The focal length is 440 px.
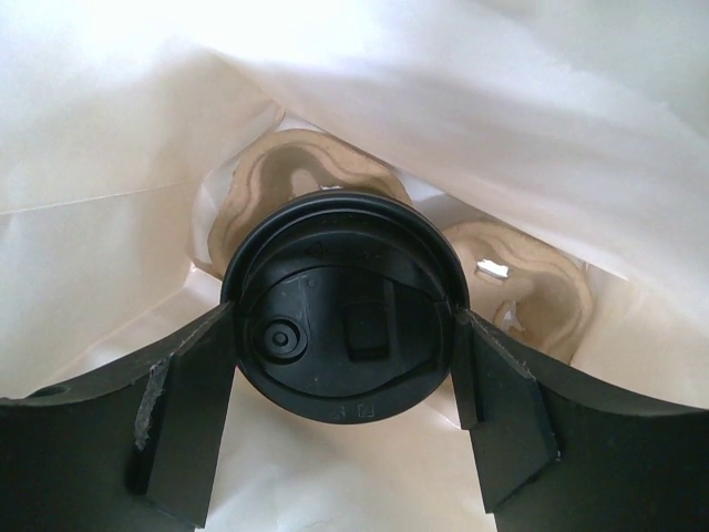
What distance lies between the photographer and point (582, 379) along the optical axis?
3.36 inches

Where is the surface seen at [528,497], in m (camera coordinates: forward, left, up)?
(0.086, -0.034, -0.046)

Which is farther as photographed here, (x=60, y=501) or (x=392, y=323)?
(x=392, y=323)

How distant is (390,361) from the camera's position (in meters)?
0.143

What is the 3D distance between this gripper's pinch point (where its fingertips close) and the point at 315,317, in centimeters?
1.4

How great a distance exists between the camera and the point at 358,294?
138mm

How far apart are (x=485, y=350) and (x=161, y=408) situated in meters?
0.078

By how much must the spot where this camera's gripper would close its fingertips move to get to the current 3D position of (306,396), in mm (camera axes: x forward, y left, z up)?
(-3, 14, -26)

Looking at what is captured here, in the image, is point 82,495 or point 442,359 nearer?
point 82,495

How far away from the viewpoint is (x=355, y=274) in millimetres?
136

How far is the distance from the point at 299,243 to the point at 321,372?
0.044m

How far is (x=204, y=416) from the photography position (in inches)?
4.30

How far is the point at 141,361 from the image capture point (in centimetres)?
9.2

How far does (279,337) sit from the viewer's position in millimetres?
142

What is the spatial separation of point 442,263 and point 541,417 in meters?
0.071

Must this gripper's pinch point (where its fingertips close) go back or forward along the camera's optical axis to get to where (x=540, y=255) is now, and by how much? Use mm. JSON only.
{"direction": "forward", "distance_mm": 35}

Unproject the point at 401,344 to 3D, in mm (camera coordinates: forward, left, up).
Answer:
(141, -15, -26)

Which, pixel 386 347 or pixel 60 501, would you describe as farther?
pixel 386 347

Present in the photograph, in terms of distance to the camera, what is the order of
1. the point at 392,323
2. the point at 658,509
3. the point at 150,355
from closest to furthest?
the point at 658,509, the point at 150,355, the point at 392,323

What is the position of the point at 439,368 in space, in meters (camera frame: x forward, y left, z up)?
(0.142, -0.027, -0.034)

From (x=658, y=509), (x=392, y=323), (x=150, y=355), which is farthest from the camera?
(x=392, y=323)

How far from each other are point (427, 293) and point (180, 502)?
3.38 inches

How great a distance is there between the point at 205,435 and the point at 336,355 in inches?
1.90

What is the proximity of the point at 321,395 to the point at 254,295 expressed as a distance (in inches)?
1.61

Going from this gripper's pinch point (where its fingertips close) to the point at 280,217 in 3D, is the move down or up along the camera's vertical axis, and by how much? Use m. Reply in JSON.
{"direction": "up", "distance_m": 0.033}

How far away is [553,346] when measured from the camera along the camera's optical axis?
194 millimetres

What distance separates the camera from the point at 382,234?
0.135 m
